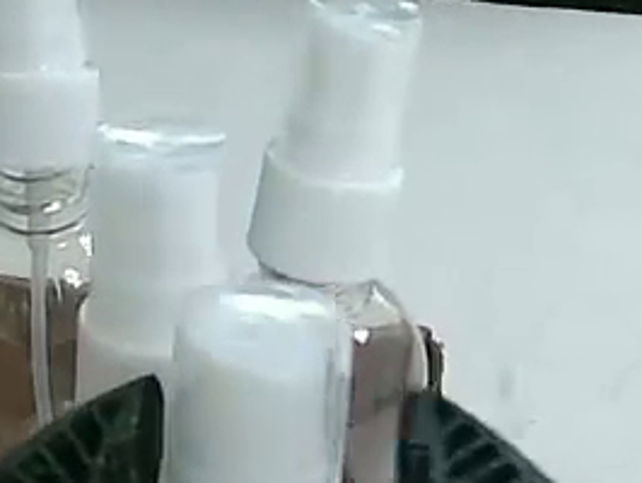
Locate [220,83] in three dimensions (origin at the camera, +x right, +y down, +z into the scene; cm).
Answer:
(-4.1, -6.4, 44.1)

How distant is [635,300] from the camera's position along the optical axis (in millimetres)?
348

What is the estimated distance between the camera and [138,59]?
1.492ft

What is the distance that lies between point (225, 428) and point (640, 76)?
1.204 feet

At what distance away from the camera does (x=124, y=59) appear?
17.90 inches

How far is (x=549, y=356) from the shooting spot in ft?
1.07

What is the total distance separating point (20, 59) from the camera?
183 millimetres

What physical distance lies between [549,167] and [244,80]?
127mm

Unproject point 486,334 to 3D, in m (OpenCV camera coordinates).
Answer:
(0.050, 0.028, 0.334)

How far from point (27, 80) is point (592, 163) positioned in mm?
266

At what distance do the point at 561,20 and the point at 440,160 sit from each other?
121 millimetres

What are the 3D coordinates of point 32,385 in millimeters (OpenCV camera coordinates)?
(-58, 29, 214)

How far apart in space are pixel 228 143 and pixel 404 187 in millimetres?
69

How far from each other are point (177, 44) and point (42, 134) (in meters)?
0.29

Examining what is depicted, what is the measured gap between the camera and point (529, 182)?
1.292ft

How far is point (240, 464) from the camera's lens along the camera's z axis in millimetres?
125

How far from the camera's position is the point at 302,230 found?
16.8 cm

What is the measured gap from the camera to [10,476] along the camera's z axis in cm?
10.7
